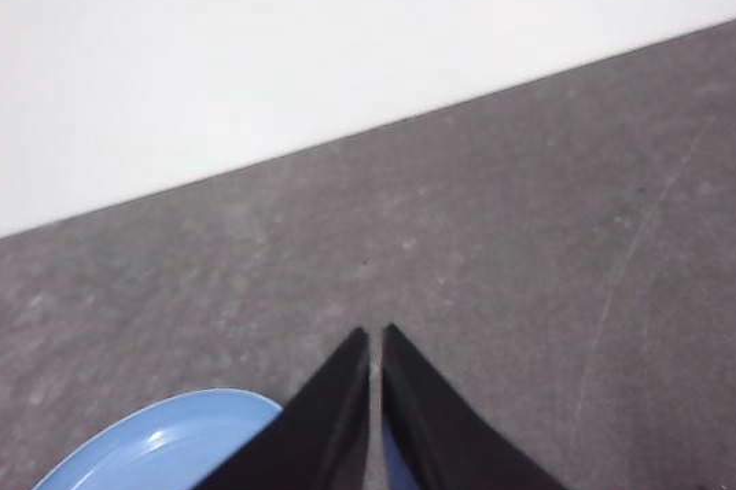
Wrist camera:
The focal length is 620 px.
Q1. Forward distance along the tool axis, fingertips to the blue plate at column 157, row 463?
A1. The remaining forward travel before the fingers are even with the blue plate at column 157, row 463 is 20.3 cm.

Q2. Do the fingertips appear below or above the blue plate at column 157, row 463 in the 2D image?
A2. In the 2D image, the fingertips are above the blue plate at column 157, row 463.

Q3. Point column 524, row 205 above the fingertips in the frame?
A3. Yes.

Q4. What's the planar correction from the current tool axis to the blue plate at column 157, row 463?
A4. The in-plane displacement from the gripper axis to the blue plate at column 157, row 463 amounts to 13.7 cm to the left and 22.8 cm down.

